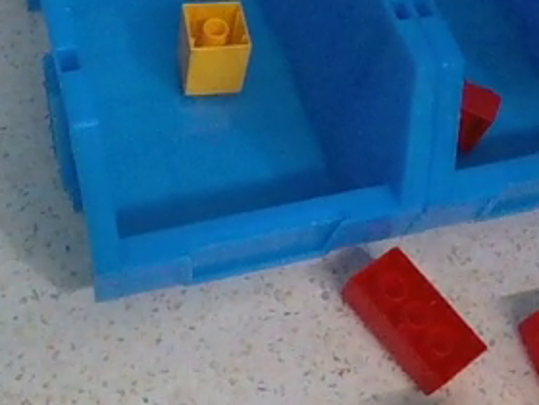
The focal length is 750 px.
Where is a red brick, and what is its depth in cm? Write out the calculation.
Location: (410, 317)
Edges: (365, 266), (458, 372)
Apparent span = sqrt((458 - 365)**2 + (372 - 266)**2) = 141 px
Physical span ~ 6.3 cm
Depth = focal length * physical span / apparent span = 750 * 6.3 / 141 = 33.5 cm
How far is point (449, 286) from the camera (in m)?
0.384
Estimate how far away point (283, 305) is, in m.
0.371
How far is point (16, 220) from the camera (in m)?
0.379
